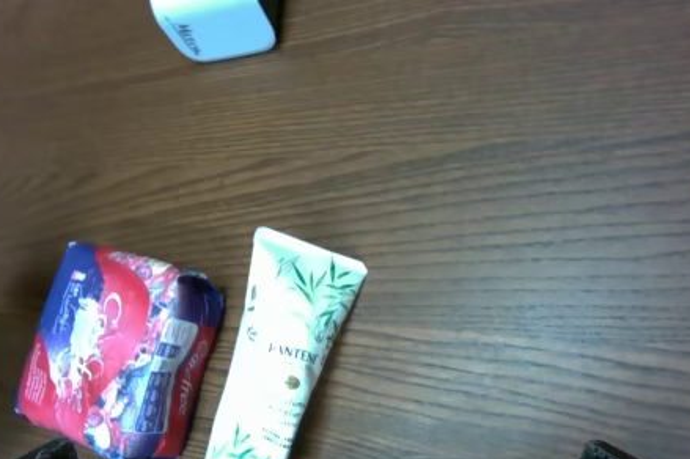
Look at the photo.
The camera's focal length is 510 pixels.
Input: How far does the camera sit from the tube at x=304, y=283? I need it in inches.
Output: 12 inches
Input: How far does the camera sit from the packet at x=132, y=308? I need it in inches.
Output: 13 inches
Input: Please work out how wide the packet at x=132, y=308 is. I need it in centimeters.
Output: 12 centimeters
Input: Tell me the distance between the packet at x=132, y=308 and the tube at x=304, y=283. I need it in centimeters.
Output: 11 centimeters
